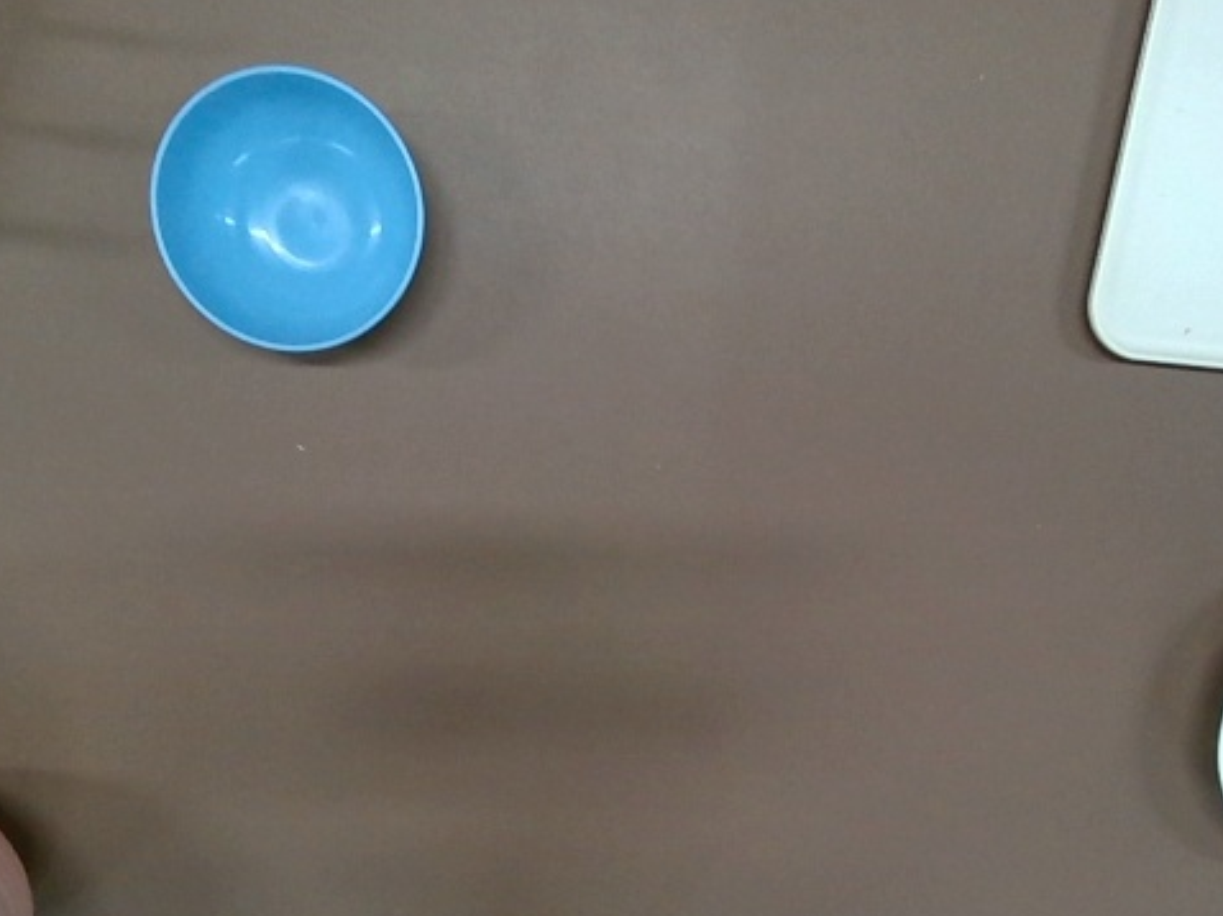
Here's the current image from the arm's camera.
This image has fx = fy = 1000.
Query: Looking at the picture, what's the actual width of the blue bowl?
Result: 13.4 cm
Query: From the camera, how far is the blue bowl?
Result: 52.1 cm
